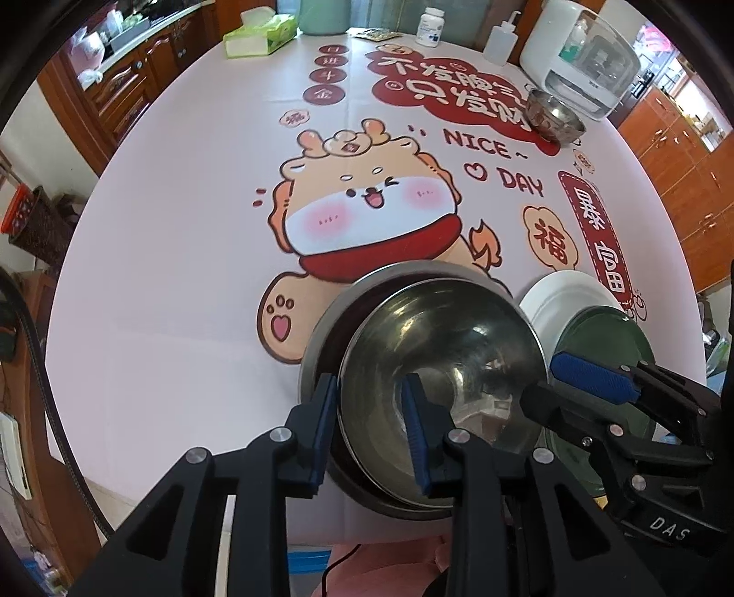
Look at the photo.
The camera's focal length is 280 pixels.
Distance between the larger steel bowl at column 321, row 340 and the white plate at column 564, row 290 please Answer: 22.3 cm
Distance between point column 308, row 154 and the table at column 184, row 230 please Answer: 14.1 cm
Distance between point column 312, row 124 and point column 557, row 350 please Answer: 33.0 cm
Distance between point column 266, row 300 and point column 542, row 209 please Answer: 30.7 cm
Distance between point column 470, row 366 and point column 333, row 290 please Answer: 11.1 cm
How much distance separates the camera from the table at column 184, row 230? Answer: 21.1 cm
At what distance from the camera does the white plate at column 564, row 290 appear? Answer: 21.5 cm
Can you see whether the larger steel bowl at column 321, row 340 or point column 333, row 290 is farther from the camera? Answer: Point column 333, row 290
